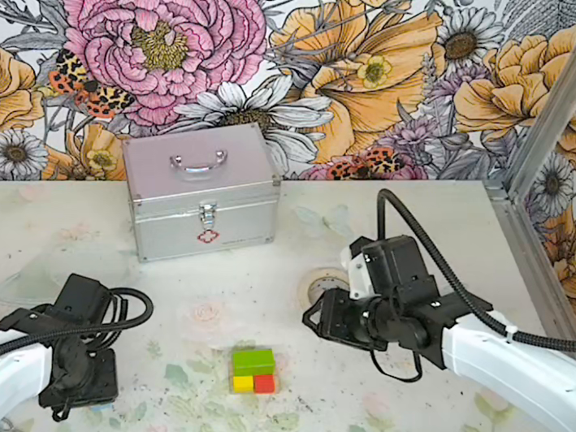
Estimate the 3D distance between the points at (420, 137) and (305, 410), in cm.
59.2
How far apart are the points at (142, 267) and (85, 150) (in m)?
0.272
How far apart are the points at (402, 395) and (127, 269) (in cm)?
50.2
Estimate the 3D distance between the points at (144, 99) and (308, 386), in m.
0.570
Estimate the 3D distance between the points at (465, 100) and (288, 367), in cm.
59.6
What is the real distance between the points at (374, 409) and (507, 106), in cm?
62.7
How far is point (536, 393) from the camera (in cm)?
53.5
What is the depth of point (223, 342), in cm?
101.2
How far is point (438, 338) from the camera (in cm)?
63.3
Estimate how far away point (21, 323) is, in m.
0.640
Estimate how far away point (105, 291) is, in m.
0.747
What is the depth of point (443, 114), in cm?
115.4
